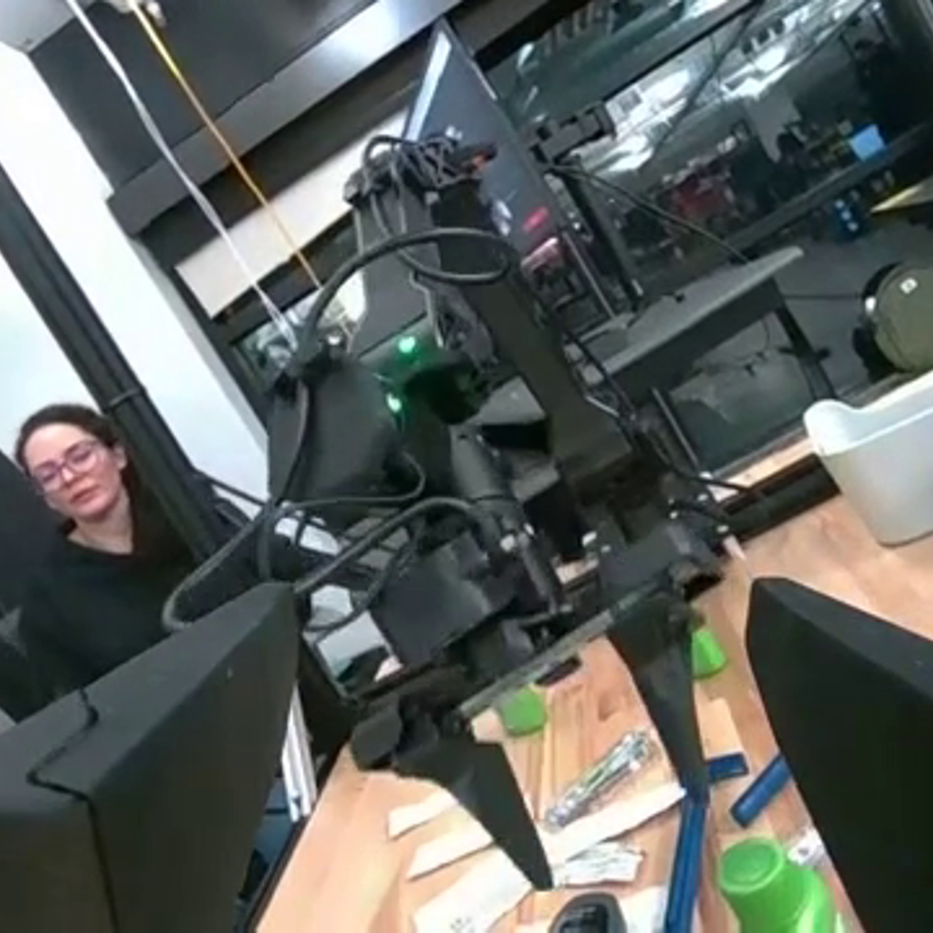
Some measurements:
Input: How far left or right of the fingertips is the small green bottle at <778, 895>, in mm?
Output: right: 81
Input: In gripper-forward terms, how far away is the small green bottle at <778, 895> from the tips, in mm?
Output: 87
